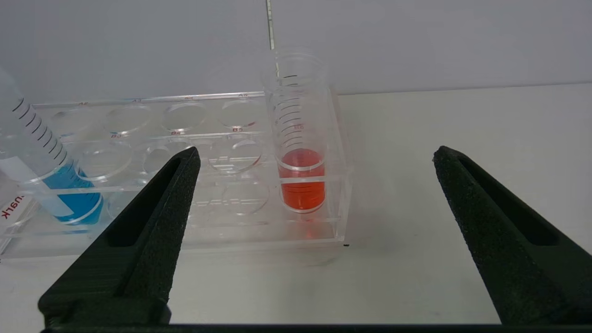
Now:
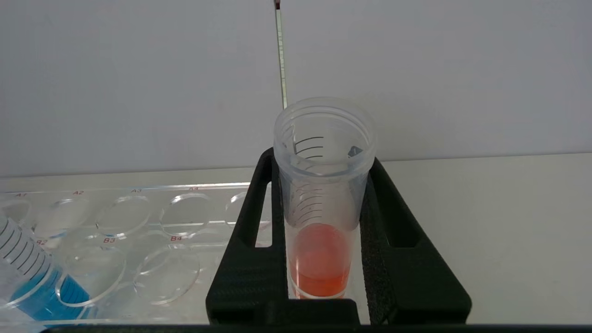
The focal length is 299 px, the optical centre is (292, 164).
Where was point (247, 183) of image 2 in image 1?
[236, 93]
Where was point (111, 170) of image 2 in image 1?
[111, 86]
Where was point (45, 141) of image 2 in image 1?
[46, 54]
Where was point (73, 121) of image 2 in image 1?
[73, 32]
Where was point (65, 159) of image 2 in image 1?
[67, 74]
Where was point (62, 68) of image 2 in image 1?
out of view
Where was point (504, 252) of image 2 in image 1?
hidden
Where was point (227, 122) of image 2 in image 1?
[218, 35]
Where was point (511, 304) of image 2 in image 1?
hidden
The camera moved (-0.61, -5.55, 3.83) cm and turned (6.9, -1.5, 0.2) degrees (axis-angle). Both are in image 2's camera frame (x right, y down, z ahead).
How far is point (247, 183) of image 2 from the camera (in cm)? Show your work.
Match in image 1: (236, 93)
Lens distortion: small
Without the rotation = (236, 93) rotated by (-6.9, 1.5, -0.2) degrees = (245, 131)
Parallax in y = 131 − 183 = -52 px
Pixels from centre = 131 − 164 = -33 px
Depth = (focal length × move down − pixels from centre × move ahead) ÷ parallax = (299 × (-5.55) − (-33) × 3.83) ÷ (-52) = (-1659.45 − (-126.39)) ÷ (-52) = -1533.06 ÷ (-52) = 29.5 cm
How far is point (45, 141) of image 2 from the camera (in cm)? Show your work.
Match in image 1: (46, 54)
Lens distortion: small
Without the rotation = (46, 54) rotated by (-6.9, 1.5, -0.2) degrees = (67, 96)
Parallax in y = 96 − 141 = -45 px
Pixels from centre = 96 − 164 = -68 px
Depth = (focal length × move down − pixels from centre × move ahead) ÷ parallax = (299 × (-5.55) − (-68) × 3.83) ÷ (-45) = (-1659.45 − (-260.44)) ÷ (-45) = -1399.01 ÷ (-45) = 31.1 cm
